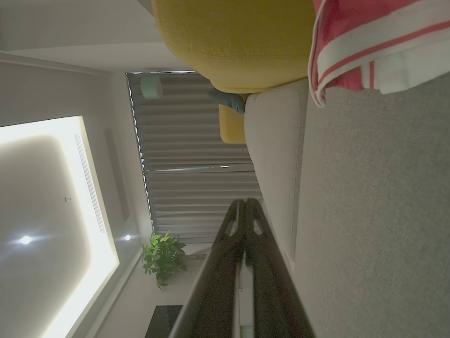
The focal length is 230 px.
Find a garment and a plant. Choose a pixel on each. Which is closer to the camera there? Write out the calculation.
Garment: pixel (389, 43), depth ≈ 13.5 cm
Plant: pixel (164, 252), depth ≈ 354.2 cm
Compare the depths: 13.5 < 354.2
Closer to the camera: garment
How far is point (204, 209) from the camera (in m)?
4.216
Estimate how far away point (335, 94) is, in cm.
25.6
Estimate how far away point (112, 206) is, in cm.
350.9
